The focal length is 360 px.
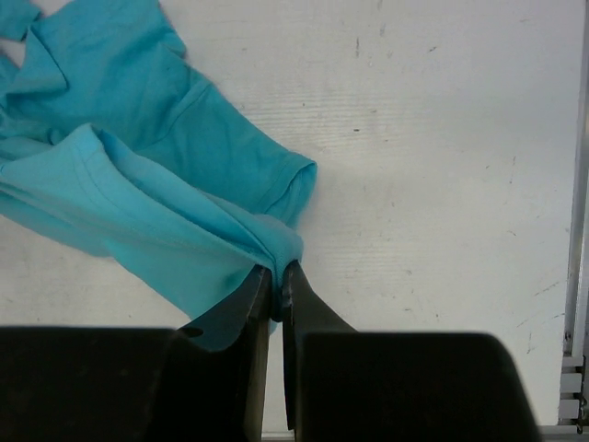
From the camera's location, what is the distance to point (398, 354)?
0.033 m

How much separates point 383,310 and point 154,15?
1.098ft

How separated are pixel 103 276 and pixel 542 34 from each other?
45.2cm

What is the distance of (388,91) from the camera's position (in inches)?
12.29

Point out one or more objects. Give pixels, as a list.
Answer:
- shirt [138,184]

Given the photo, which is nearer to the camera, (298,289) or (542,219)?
(298,289)

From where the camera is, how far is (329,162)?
0.325 m

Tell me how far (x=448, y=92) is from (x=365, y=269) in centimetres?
17.3

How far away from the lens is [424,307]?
34.4 centimetres

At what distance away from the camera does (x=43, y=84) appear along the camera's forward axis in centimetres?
31.1

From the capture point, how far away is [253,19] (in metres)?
0.307

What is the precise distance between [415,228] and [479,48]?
0.534ft

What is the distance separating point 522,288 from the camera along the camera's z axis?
0.337m

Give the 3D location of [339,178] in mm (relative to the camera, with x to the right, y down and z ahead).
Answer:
(40, -44, 327)

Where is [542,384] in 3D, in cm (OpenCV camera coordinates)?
(24.6, 15.7, 35.4)

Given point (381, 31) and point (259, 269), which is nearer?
point (259, 269)

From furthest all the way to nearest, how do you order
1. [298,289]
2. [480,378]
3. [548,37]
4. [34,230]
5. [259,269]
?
[34,230]
[548,37]
[259,269]
[298,289]
[480,378]

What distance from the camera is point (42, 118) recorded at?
1.059 feet
